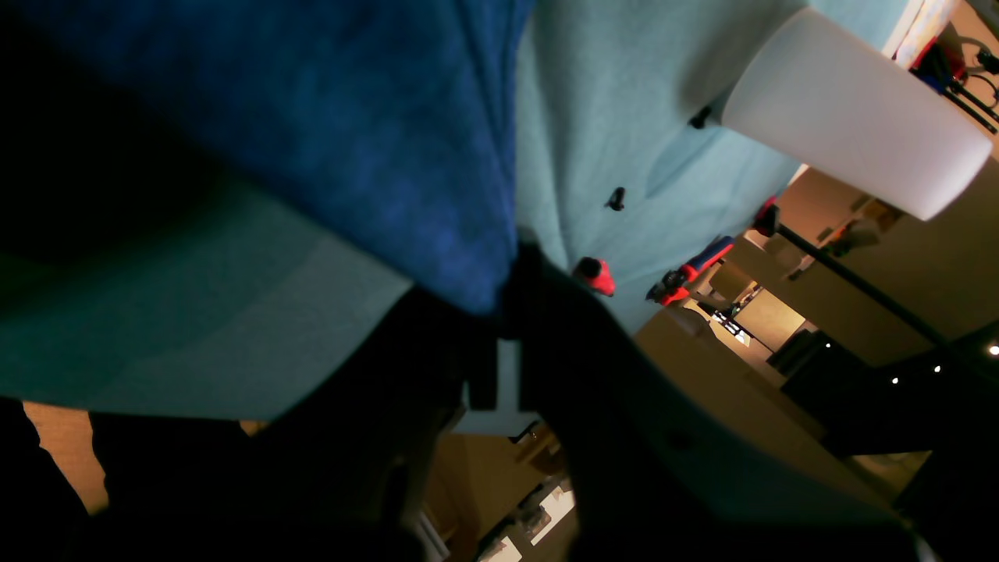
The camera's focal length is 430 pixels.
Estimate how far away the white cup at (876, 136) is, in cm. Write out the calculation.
Real size ≈ 13.8 cm
Edges: (754, 58), (962, 191)
Apparent size = √((962 − 754)² + (191 − 58)²) = 247 px
Depth = focal length × real size / apparent size = 430 × 13.8 / 247 = 24.0 cm
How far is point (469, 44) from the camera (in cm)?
7.1
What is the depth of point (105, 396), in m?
0.119
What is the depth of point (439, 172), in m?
0.077
